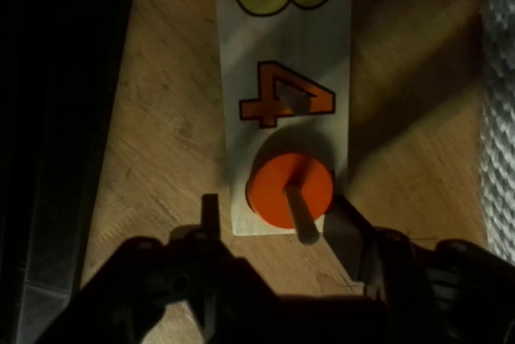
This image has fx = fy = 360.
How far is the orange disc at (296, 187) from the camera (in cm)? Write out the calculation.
True size: about 3.8 cm
Edge pixels: (250, 205), (330, 175)
Apparent size = sqrt((330 - 250)^2 + (205 - 175)^2) = 85 px
Distance from the camera = focal length * true size / apparent size = 360 * 3.8 / 85 = 16.1 cm
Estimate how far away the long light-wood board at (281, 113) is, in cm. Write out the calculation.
True size: about 5.5 cm
Edge pixels: (224, 113), (348, 113)
Apparent size = 348 - 224 = 124 px
Distance from the camera = focal length * true size / apparent size = 360 * 5.5 / 124 = 16.0 cm
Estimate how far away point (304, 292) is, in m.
0.195
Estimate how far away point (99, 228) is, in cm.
19.3
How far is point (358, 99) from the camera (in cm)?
16.2
